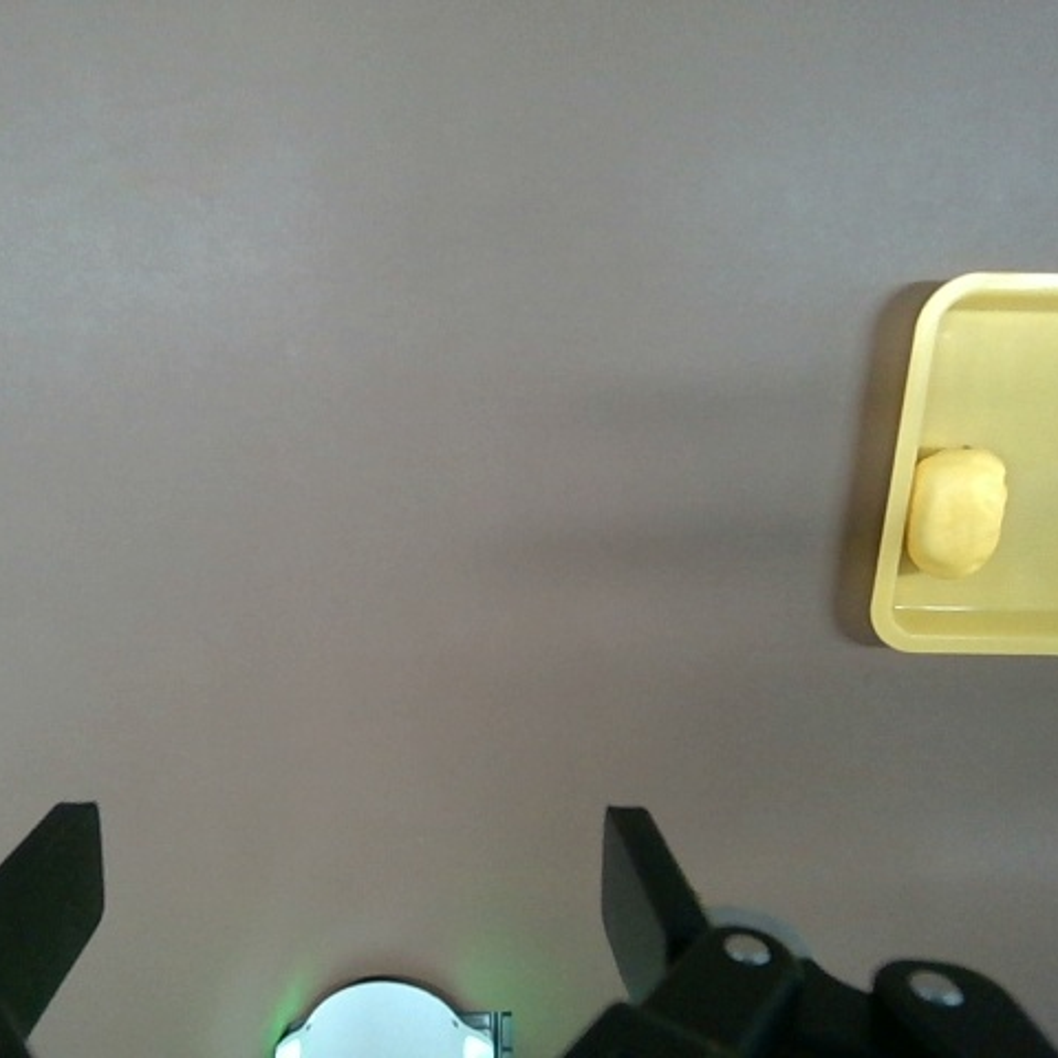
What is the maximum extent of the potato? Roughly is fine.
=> Best guess, 88mm.
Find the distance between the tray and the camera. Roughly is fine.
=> Estimated at 584mm.
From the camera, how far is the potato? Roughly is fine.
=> Roughly 566mm.
